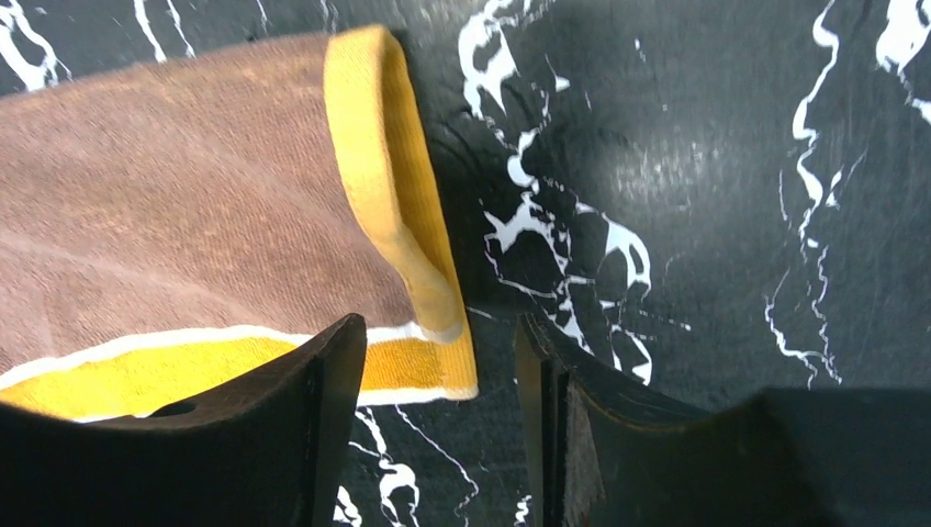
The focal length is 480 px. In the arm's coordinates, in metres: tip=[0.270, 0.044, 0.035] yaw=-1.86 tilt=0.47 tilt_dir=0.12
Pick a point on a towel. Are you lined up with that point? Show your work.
Towel: pixel (221, 211)
Where the gripper would land: (448, 302)
Error right in the image ≈ -0.084 m
Error up in the image ≈ 0.024 m
Image right, in the arm's axes = (cos(yaw), sin(yaw)) = (cos(-1.86), sin(-1.86)) = (-0.285, -0.958)
Image up, in the arm's axes = (-sin(yaw), cos(yaw)) = (0.958, -0.285)
Move = error right × image right + error up × image up = -0.084 × (-0.285, -0.958) + 0.024 × (0.958, -0.285) = (0.047, 0.074) m
New position = tip + move = (0.270, 0.044) + (0.047, 0.074) = (0.317, 0.118) m
Distance to move = √(0.047² + 0.074²) = 0.088 m
Lined up (within 0.02 m)? 0.088 ≥ 0.02, so no
